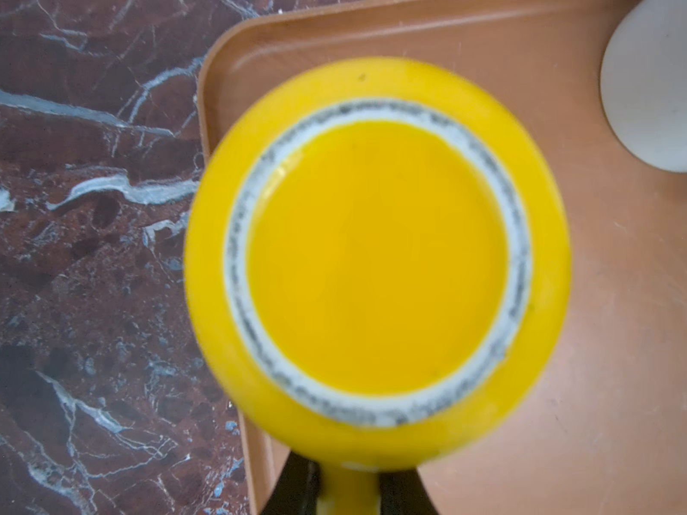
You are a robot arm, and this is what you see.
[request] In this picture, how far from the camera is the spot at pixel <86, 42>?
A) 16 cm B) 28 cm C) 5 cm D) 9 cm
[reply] A
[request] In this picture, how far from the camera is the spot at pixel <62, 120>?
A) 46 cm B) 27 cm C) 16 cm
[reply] C
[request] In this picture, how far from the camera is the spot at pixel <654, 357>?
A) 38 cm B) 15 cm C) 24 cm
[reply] B
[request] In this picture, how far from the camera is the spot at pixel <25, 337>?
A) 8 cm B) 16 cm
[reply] B
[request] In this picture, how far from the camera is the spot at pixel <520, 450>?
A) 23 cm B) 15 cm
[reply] B
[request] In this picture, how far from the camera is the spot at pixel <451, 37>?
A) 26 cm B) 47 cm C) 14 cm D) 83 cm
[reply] C
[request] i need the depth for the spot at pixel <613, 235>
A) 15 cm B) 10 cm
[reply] A
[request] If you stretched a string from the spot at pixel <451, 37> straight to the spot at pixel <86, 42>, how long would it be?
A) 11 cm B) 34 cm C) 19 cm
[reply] C
